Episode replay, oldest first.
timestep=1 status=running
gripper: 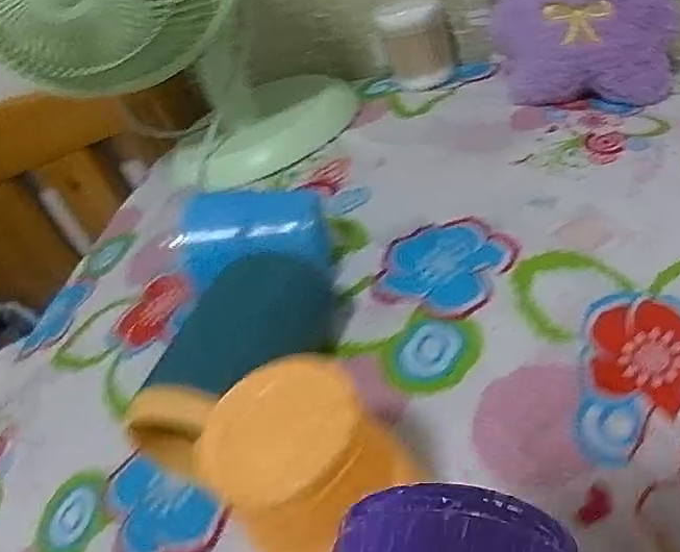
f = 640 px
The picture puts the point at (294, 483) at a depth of 16.8 cm.
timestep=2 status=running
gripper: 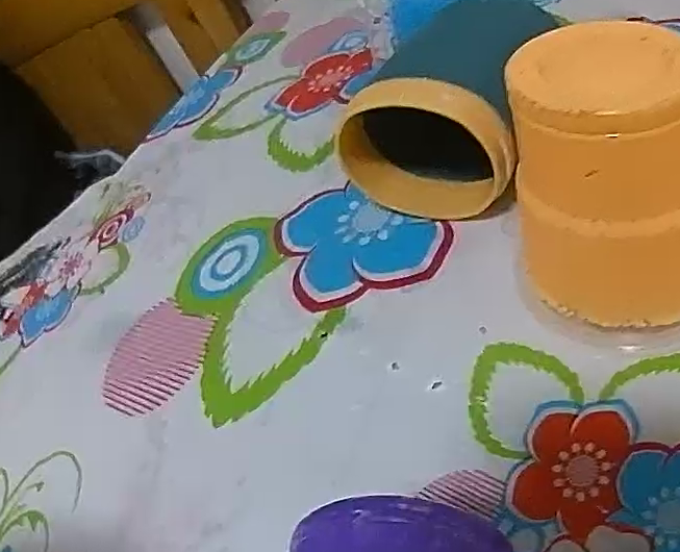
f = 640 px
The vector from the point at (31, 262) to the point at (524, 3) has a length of 50.2 cm.
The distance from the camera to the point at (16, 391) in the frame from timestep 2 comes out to 29.7 cm.
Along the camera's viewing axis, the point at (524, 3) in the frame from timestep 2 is 26.1 cm out.
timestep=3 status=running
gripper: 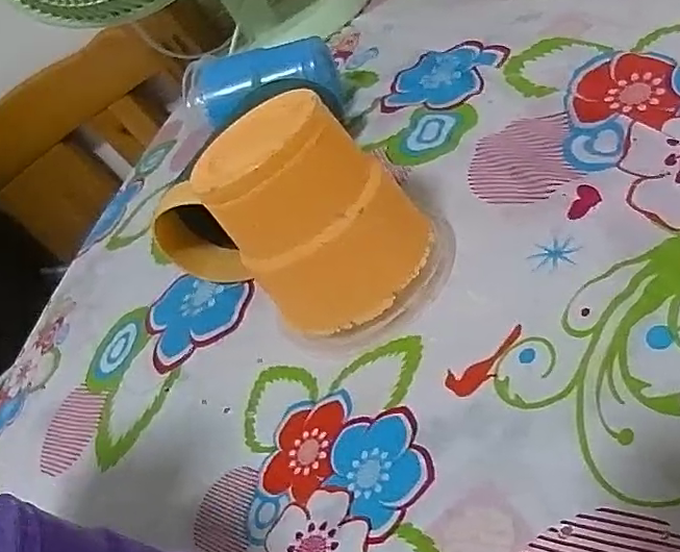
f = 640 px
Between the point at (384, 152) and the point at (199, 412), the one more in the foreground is the point at (199, 412).
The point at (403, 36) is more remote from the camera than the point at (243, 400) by 18.7 cm.
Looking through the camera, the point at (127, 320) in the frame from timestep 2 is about 29.1 cm away.
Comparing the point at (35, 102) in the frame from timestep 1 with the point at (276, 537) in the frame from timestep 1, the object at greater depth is the point at (35, 102) in the frame from timestep 1.
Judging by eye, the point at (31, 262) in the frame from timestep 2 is 58.1 cm from the camera.
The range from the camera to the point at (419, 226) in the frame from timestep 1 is 37.8 cm.
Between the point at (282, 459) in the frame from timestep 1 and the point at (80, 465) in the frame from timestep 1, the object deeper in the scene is the point at (80, 465) in the frame from timestep 1.
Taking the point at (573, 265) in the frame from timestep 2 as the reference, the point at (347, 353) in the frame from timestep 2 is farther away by 5.0 cm.
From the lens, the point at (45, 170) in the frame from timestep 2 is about 91.5 cm away.
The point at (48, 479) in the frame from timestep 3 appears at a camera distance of 30.8 cm.
